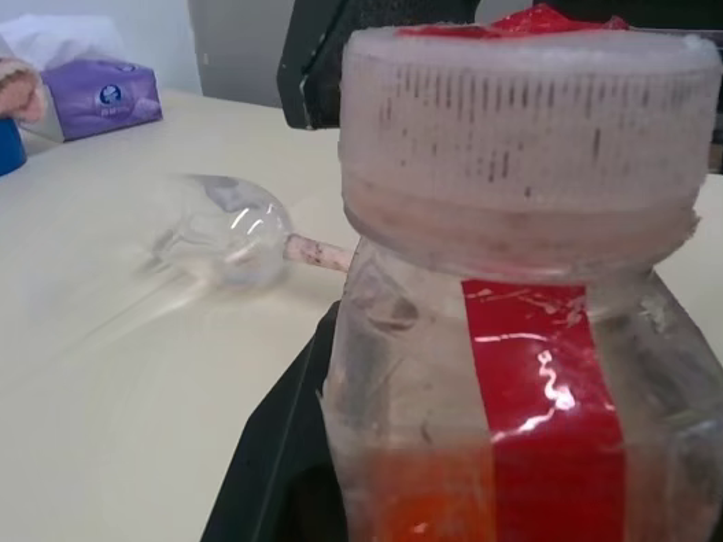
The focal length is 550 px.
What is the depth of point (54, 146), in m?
0.579
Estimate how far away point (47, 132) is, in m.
0.572
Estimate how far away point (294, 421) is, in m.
0.065
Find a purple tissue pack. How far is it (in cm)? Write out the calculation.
Location: (96, 96)
Opposite edges: (85, 59), (100, 132)
Span in the image = √((100 - 85)² + (132 - 59)²) = 75 px
True span ≈ 8.3 cm
Distance from the camera = focal length · true span / span in the image = 550 · 8.3 / 75 = 60.9 cm
